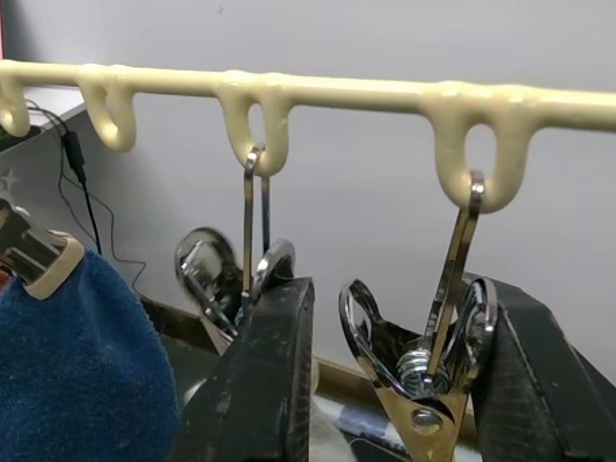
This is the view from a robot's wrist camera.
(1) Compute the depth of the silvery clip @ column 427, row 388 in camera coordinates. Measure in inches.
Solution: 3.6 inches
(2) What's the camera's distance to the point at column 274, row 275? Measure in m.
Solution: 0.096 metres
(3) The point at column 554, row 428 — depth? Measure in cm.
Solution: 6.0 centimetres
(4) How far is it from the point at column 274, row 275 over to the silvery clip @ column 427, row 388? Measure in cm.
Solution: 3.3 centimetres
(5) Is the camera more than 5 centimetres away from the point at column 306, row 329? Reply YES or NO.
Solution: YES
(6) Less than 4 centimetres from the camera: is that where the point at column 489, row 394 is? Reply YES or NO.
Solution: NO
